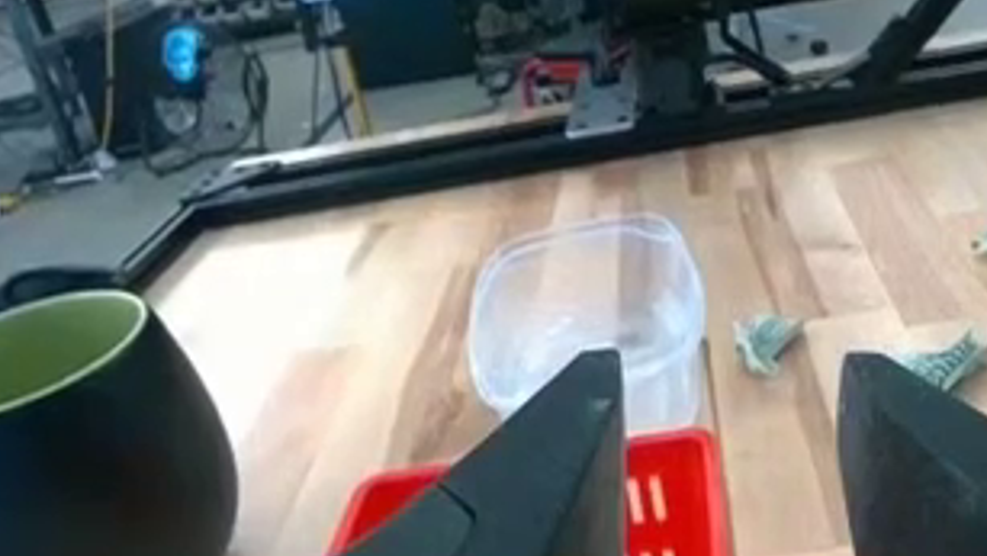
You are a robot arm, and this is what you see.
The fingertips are 14.7 cm off the tabletop.
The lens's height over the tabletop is 21.3 cm.
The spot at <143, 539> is 1.7 cm above the tabletop.
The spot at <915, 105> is 0.0 cm above the tabletop.
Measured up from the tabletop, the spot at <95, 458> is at 4.5 cm.
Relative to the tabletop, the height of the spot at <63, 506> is 3.7 cm.
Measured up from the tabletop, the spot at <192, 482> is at 2.2 cm.
